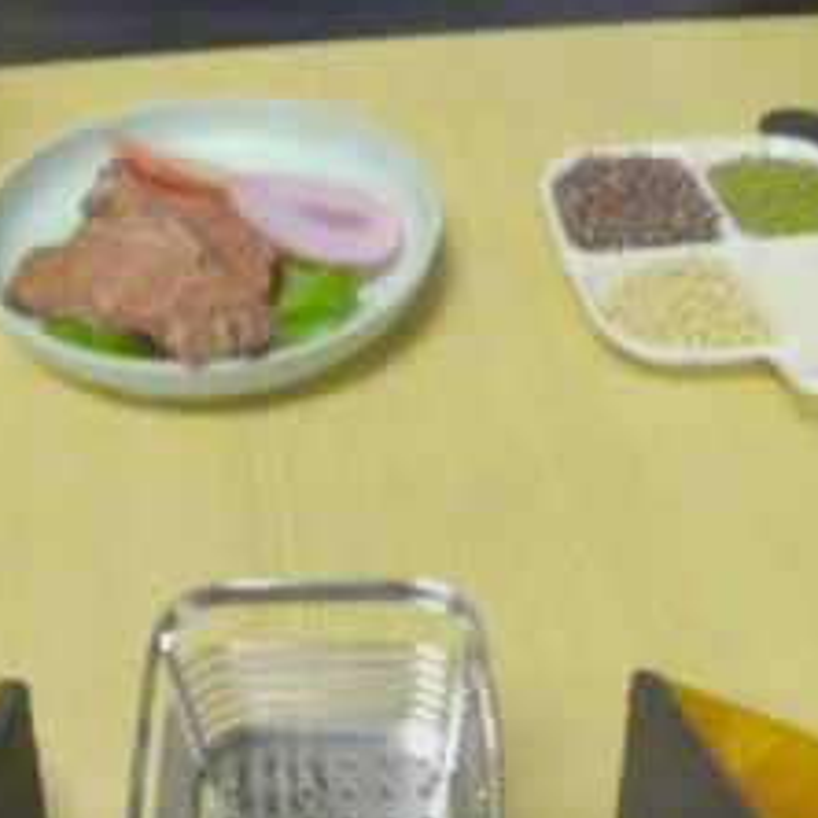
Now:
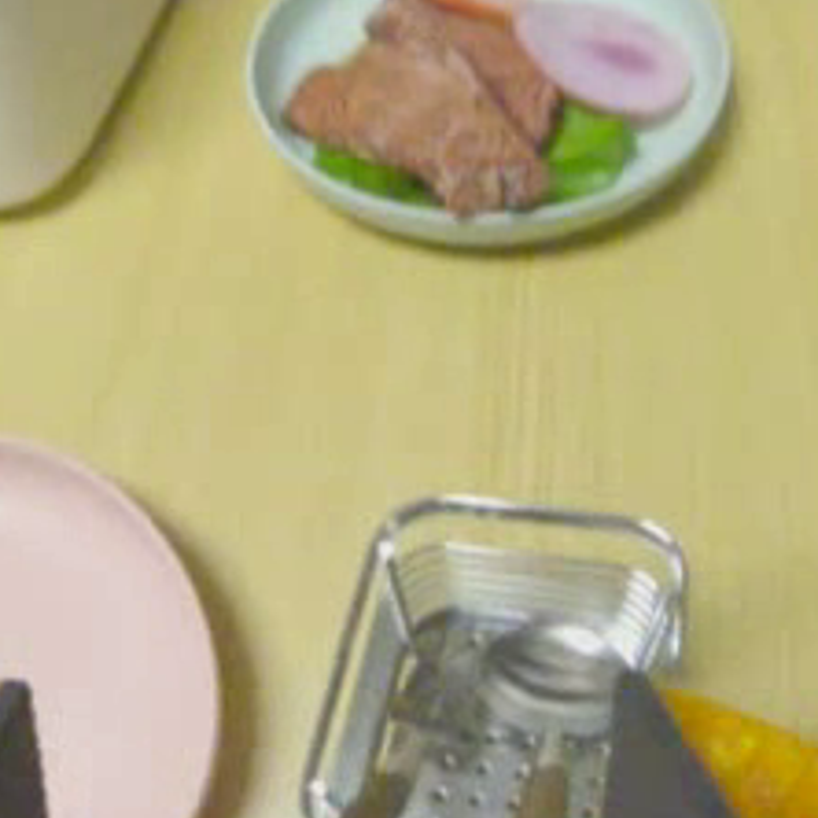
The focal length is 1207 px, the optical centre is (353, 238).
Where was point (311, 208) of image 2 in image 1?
[40, 378]
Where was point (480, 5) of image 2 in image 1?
[193, 180]
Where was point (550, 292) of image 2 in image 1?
[289, 435]
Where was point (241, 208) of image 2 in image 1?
out of view
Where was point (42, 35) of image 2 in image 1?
out of view
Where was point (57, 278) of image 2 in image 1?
out of view
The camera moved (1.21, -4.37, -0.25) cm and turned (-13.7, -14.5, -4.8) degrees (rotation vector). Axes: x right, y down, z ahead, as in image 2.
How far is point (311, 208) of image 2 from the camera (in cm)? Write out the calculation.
Same point in image 1: (40, 378)
Lens distortion: too large to triangulate
Estimated depth ~ 48.6 cm
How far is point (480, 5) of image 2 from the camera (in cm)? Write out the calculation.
Same point in image 1: (193, 180)
Lens distortion: too large to triangulate
Estimated depth ~ 50.6 cm
